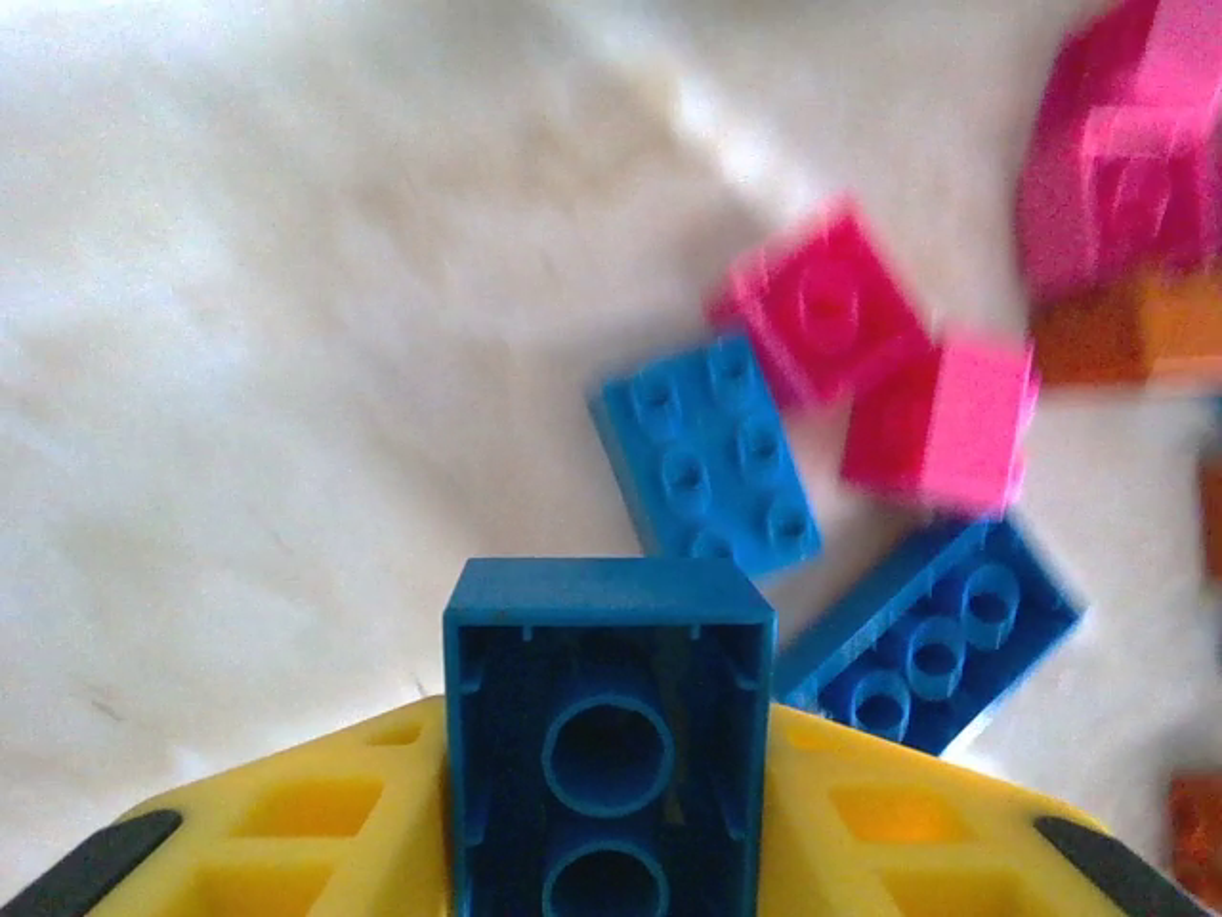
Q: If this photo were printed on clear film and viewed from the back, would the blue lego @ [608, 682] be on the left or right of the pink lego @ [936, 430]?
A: right
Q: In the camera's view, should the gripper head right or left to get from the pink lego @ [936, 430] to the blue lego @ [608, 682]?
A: left
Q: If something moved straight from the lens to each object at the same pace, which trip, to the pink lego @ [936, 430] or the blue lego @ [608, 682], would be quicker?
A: the blue lego
